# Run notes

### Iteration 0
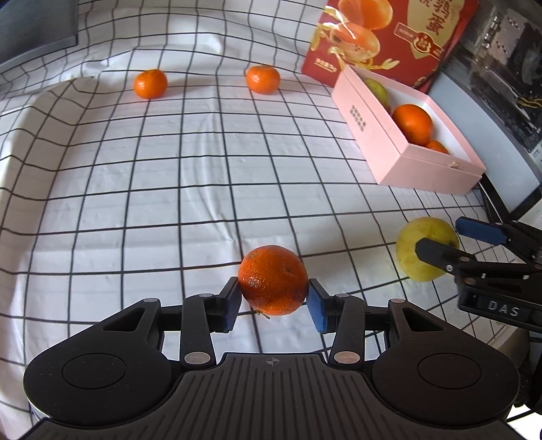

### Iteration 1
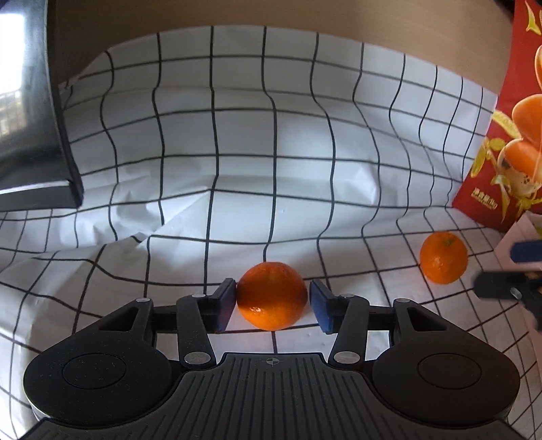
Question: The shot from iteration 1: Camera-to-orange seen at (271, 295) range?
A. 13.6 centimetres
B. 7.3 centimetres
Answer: A.

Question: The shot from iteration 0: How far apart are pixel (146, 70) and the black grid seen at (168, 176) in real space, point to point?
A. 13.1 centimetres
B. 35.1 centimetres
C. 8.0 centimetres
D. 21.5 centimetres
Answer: D.

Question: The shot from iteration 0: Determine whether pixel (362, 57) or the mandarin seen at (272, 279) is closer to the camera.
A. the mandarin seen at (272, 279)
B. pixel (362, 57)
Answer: A.

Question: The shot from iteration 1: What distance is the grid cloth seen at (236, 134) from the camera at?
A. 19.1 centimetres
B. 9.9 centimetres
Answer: A.

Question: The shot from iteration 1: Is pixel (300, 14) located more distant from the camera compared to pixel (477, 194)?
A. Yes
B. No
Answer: B.

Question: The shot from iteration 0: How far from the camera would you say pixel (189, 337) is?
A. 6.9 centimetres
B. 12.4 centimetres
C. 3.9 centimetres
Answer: A.

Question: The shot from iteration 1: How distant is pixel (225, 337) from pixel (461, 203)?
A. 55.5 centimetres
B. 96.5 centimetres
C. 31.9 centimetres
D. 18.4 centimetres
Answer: C.

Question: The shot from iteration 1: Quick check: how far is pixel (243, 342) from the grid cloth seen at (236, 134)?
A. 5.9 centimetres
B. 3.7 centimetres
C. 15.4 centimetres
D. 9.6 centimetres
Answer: C.

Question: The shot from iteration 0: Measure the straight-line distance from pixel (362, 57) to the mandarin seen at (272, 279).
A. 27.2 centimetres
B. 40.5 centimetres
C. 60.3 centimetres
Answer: B.

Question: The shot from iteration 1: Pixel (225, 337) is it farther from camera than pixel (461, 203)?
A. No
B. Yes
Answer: A.

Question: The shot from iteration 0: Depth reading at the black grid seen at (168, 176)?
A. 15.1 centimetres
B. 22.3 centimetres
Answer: B.

